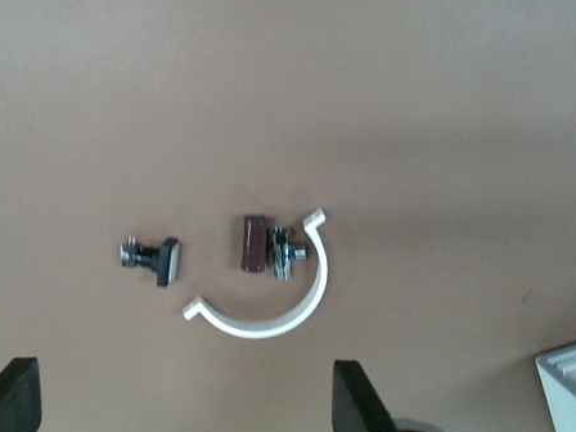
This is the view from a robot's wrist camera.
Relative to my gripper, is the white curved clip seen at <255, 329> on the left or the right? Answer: Right.
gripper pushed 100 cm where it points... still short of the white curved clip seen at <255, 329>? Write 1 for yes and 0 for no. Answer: 0
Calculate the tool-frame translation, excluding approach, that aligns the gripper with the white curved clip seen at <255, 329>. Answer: 5.4 cm right, 12.7 cm down.
